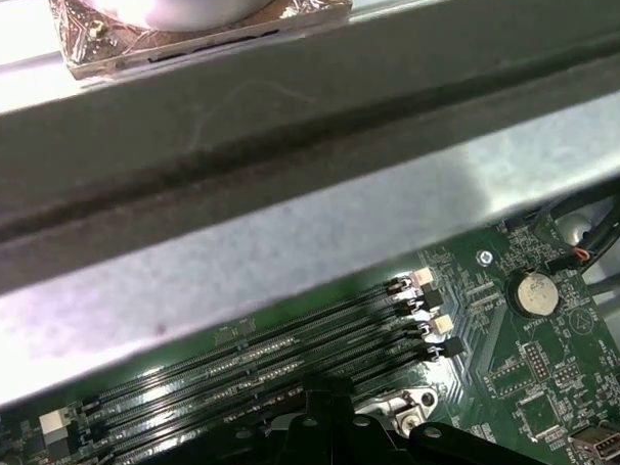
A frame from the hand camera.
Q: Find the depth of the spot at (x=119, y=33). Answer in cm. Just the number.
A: 21.5
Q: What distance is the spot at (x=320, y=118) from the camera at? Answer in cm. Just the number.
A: 3.0
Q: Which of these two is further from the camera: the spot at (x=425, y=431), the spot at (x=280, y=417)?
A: spot at (x=280, y=417)
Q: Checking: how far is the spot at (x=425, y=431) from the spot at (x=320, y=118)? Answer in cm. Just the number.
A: 9.5
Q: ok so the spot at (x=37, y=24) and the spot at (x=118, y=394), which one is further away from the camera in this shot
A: spot at (x=37, y=24)
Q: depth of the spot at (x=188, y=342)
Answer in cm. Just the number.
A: 16.8
